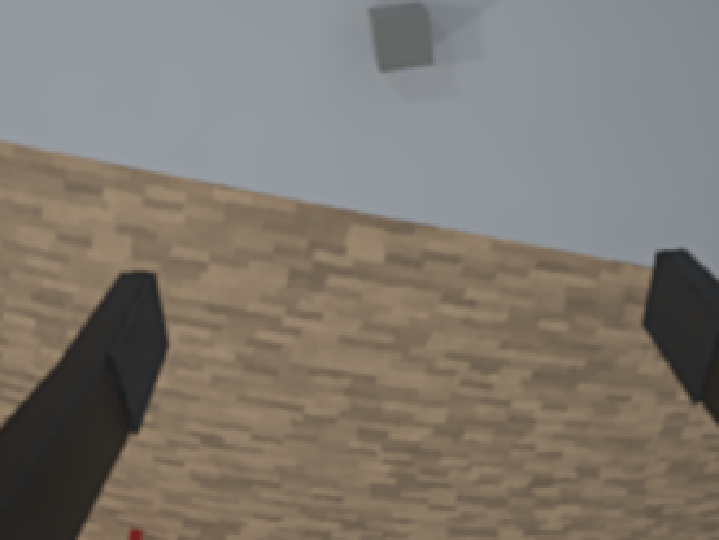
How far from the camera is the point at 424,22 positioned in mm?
342

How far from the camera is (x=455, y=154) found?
418 millimetres

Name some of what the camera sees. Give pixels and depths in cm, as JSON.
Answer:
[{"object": "block", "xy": [401, 37], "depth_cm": 34.6}]

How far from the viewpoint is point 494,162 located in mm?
423

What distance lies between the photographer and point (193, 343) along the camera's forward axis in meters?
1.600

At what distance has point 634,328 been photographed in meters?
1.683

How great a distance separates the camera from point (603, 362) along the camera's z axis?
173.5cm

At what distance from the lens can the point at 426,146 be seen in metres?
0.414

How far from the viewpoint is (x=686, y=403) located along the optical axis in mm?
1867
